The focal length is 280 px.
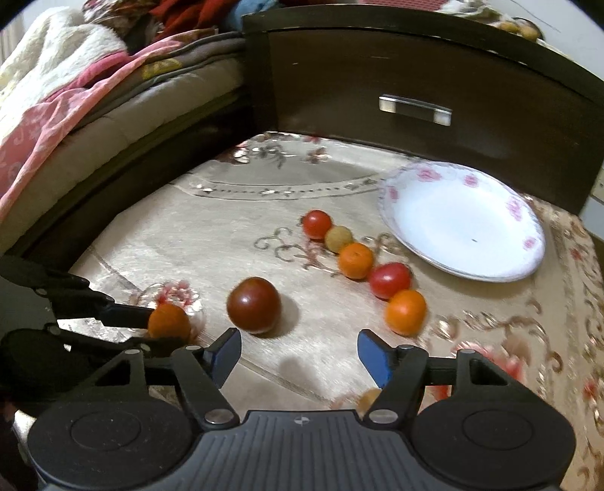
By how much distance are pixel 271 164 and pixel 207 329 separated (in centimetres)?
25.0

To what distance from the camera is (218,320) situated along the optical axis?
219mm

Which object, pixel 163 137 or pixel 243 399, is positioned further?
pixel 163 137

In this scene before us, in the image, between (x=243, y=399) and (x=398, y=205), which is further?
(x=398, y=205)

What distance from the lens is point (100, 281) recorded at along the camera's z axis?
0.243 metres

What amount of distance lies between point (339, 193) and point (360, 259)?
122 millimetres

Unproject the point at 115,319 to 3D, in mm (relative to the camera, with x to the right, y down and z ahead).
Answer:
(-139, 39, 170)

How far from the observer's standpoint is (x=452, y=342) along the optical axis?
0.613 ft

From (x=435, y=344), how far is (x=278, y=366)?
11.8 centimetres

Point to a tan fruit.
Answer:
(369, 399)

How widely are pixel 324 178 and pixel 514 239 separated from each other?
9.32 inches

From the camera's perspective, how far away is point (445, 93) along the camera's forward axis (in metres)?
0.258

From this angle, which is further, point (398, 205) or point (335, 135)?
point (335, 135)

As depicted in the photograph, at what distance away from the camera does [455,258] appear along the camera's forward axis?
9.06 inches

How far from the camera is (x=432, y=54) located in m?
0.230

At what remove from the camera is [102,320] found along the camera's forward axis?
160 millimetres

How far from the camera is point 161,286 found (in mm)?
243

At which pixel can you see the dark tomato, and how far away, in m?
(253, 305), 0.189 m

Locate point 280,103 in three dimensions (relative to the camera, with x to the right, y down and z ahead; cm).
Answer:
(-3.6, -25.7, 38.7)
